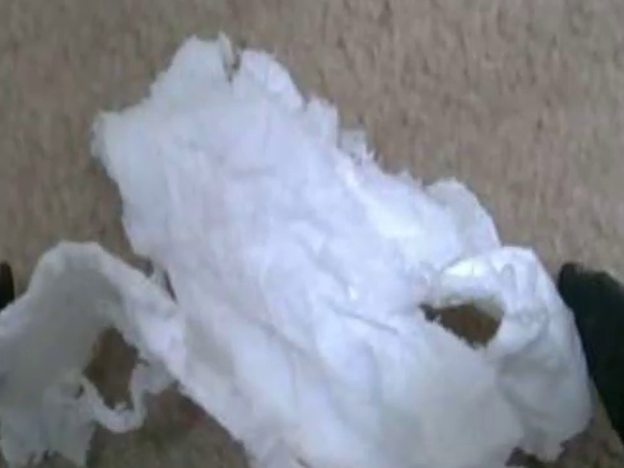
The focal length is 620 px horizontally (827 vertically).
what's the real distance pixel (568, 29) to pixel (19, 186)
4.5 inches
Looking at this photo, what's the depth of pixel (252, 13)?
5.2 inches
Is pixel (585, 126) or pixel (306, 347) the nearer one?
pixel (306, 347)
